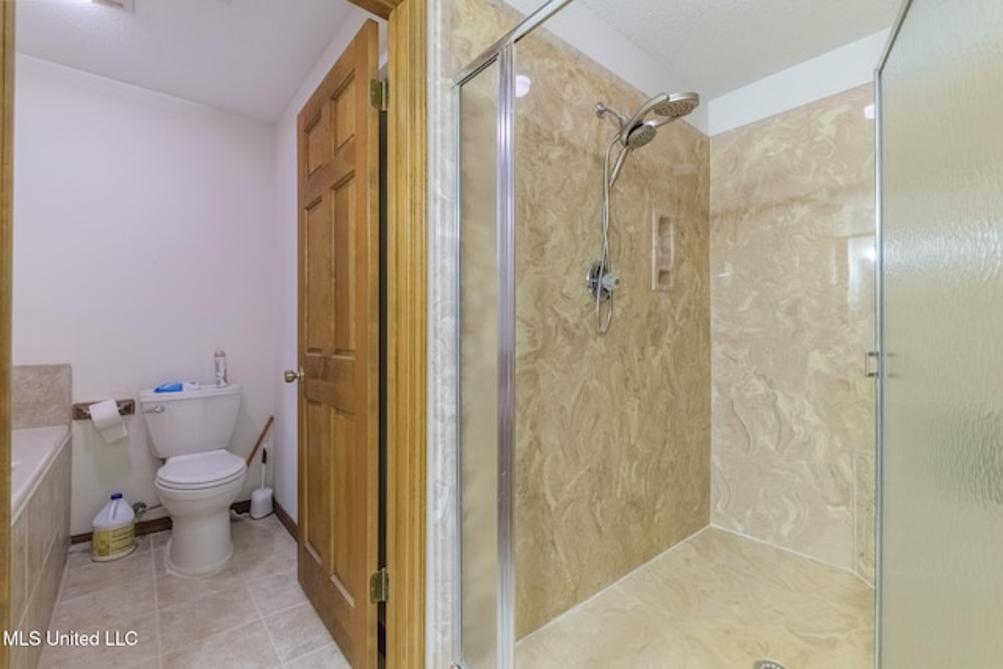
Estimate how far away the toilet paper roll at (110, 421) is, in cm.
202.3
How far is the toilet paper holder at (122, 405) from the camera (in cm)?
201.8
